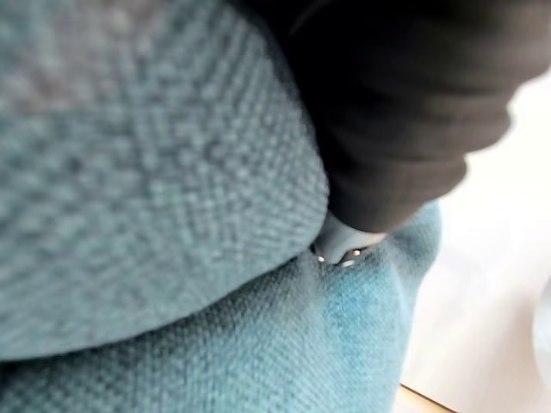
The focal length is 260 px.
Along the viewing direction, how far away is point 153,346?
roughly 6.3 centimeters
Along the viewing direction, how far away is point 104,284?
roughly 4.9 centimeters
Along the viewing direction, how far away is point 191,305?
roughly 6.5 centimeters
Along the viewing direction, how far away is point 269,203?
roughly 6.3 centimeters
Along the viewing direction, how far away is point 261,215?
roughly 6.2 centimeters
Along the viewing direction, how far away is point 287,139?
roughly 6.0 centimeters
